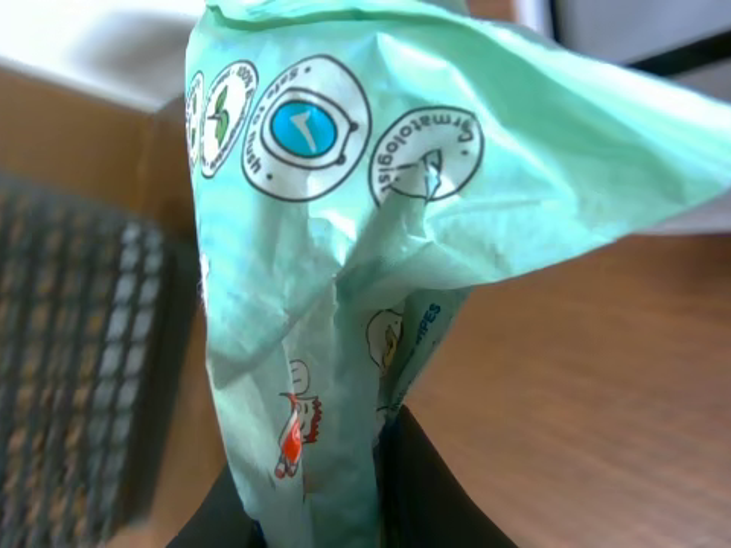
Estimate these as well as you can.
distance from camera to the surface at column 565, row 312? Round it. That's 8 inches.
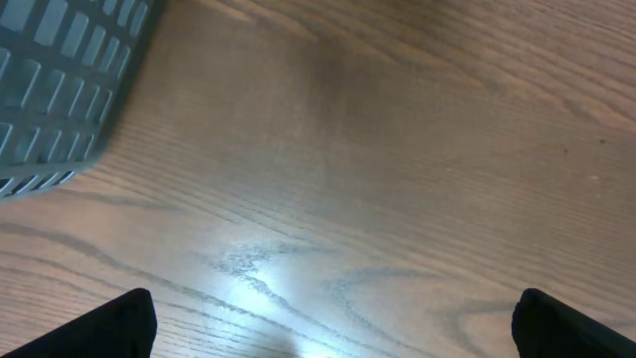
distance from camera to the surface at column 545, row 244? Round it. That's 14 inches.
